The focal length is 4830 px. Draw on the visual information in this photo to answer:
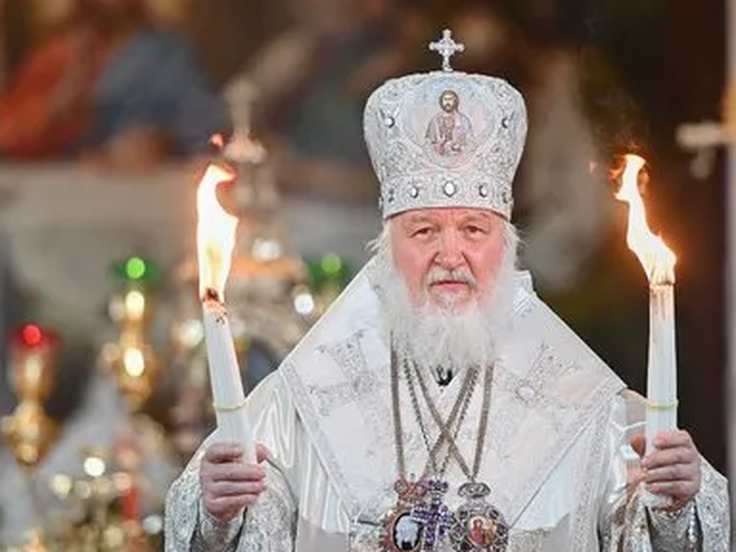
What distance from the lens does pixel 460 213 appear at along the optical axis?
31.5 feet

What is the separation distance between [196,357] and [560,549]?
285 inches

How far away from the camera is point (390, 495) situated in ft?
31.2

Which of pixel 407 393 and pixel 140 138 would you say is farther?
pixel 140 138

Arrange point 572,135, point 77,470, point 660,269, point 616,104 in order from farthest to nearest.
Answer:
1. point 572,135
2. point 77,470
3. point 616,104
4. point 660,269

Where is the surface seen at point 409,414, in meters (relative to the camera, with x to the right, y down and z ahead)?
(0.08, 0.28, 9.74)

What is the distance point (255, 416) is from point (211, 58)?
13.4 metres

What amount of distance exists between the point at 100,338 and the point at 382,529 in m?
13.4

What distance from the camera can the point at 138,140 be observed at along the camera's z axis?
23.1 metres

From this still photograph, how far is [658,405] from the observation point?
8709mm

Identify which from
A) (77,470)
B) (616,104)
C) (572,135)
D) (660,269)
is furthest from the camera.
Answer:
(572,135)

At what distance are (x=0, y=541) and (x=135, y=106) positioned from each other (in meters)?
6.15

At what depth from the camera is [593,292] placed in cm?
2195

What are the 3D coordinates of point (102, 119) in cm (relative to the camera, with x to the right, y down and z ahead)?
(-127, -75, 2320)

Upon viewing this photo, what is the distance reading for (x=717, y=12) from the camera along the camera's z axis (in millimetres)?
21103

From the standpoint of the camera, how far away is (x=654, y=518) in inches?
366

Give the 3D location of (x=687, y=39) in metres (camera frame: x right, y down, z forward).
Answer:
(1.40, -1.04, 21.20)

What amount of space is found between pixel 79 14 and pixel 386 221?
13649 mm

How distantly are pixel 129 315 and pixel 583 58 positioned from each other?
5320 millimetres

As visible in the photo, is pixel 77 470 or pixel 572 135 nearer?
pixel 77 470

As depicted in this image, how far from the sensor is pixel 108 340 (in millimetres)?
22735

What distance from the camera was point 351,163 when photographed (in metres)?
23.1

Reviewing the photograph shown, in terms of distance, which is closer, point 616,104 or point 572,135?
point 616,104
